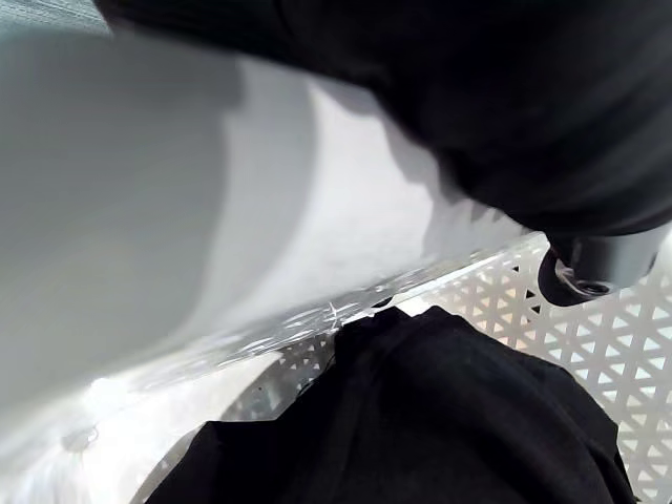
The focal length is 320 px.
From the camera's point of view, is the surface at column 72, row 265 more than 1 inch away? yes
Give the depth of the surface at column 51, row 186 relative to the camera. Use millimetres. 44 millimetres
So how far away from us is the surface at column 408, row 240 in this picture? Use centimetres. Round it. 8 centimetres
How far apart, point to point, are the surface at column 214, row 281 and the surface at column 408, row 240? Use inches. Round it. 2 inches
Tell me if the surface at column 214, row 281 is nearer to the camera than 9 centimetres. yes
